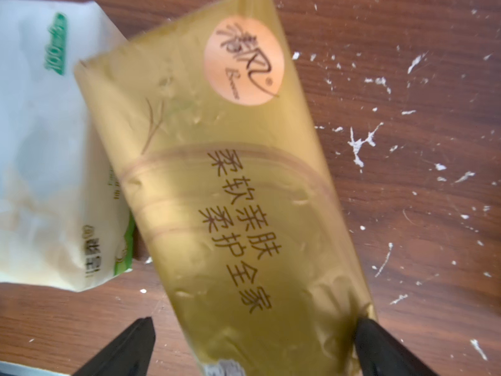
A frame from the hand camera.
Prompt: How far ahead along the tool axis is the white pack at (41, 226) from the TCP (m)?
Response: The gripper's remaining advance to be level with the white pack at (41, 226) is 0.022 m.

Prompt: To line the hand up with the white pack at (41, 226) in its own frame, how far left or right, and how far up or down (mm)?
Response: To line the gripper up with the white pack at (41, 226) in its own frame, it should move 98 mm left and 34 mm up.

